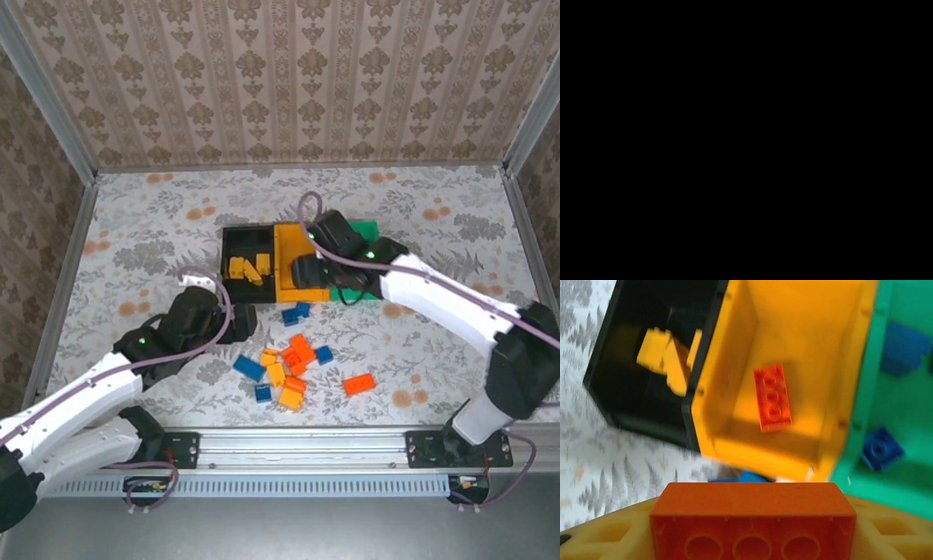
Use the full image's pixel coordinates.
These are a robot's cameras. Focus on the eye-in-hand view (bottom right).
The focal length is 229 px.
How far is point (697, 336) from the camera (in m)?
0.249
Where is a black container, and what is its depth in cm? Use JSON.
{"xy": [619, 411], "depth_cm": 24.9}
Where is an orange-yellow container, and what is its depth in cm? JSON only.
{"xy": [804, 332], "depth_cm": 25.4}
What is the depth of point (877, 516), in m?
0.071
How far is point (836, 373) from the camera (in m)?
0.211
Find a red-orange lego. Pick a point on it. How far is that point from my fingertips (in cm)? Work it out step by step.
Where the fingertips would meet: pixel (751, 506), depth ≈ 9.3 cm
Red-orange lego: pixel (752, 514), depth ≈ 6.4 cm
Forward = object depth − fingertip depth = 6.4 − 9.3 = -2.9 cm
Right of the fingertips ≈ 0.0 cm
Down from the fingertips ≈ -0.9 cm
Distance = √(forward² + right² + down²) = √((-2.9)² + 0.0² + (-0.9)²) = 3.0 cm
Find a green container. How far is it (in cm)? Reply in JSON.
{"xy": [909, 409], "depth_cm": 22.2}
